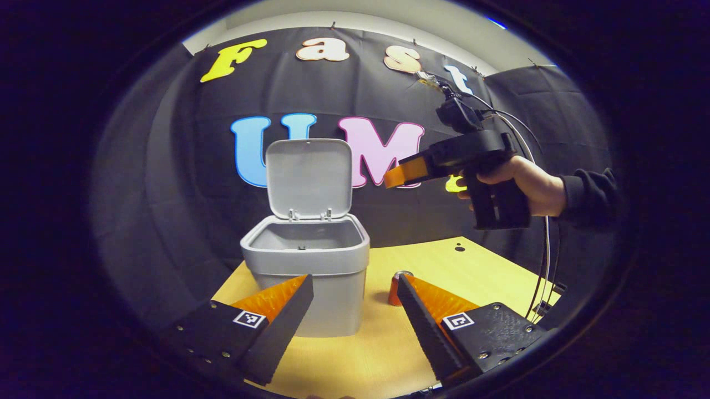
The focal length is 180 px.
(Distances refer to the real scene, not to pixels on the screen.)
Distance of the point at (339,86) relative to the point at (321,143)? Use a full sentence.

The direct distance between the point at (321,143) and the point at (339,86) works out to 41.5 cm.

I'm trying to tell which is farther from the camera, the point at (321,143) or the point at (383,117). Use a full sentence.

Looking at the point at (321,143) and the point at (383,117), the one further back is the point at (383,117).

Who is nearer to the camera, the point at (242,311) or the point at (269,291)? Use a full sentence.

Checking the point at (242,311) against the point at (269,291), the one with less depth is the point at (242,311).

What's the camera depth reading for the point at (339,86)? Use a full sentence.

The point at (339,86) has a depth from the camera of 54.3 cm.

